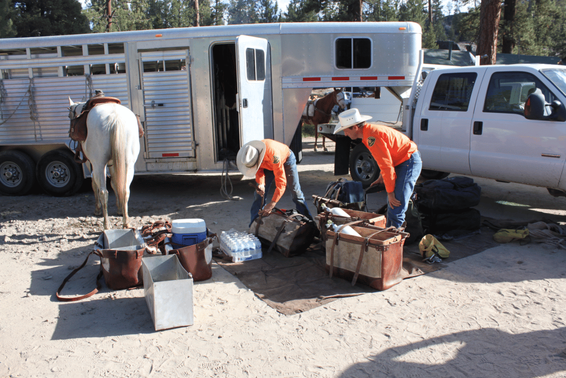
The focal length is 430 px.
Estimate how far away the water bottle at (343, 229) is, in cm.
450.0
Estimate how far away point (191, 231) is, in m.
4.746
